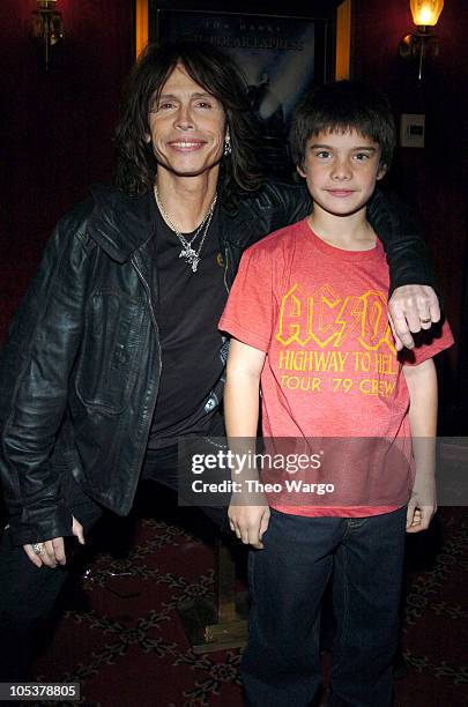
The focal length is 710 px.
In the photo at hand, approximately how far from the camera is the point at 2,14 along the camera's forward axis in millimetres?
3762

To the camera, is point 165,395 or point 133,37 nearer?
point 165,395

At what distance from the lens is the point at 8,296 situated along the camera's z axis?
407 centimetres

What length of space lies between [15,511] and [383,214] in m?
1.24

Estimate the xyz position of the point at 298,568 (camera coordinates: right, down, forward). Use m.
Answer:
(0.15, 0.51, 1.66)

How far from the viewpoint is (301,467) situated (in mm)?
1688

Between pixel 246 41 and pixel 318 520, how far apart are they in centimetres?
329

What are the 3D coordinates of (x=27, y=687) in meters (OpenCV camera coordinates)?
(-0.58, 0.93, 1.97)

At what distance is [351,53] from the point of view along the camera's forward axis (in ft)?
14.1

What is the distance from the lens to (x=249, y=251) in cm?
174

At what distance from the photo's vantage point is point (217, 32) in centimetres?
405

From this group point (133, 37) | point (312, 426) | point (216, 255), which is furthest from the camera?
point (133, 37)

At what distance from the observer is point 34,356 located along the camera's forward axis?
5.82 feet

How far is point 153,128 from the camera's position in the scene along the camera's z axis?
1.91 m

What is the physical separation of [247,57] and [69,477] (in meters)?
3.05

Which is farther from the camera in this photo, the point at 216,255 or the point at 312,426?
the point at 216,255

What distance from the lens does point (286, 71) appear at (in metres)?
4.17

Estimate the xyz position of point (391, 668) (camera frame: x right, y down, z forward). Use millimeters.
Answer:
(406, 814, 1830)

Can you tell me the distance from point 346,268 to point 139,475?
0.76 meters

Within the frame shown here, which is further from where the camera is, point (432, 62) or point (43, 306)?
point (432, 62)

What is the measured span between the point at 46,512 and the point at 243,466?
1.72ft

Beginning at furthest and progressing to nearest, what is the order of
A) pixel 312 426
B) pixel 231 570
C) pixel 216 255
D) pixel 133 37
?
pixel 133 37 > pixel 231 570 > pixel 216 255 > pixel 312 426

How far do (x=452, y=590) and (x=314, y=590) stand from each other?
1336 millimetres
